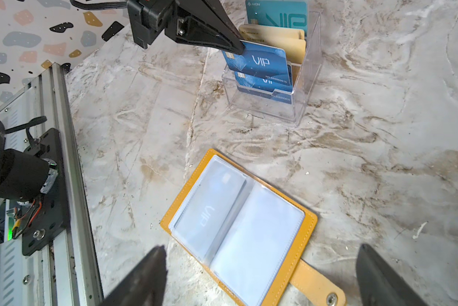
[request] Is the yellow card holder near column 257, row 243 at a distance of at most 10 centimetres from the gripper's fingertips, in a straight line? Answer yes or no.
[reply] no
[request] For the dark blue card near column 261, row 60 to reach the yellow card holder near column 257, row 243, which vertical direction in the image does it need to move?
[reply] down
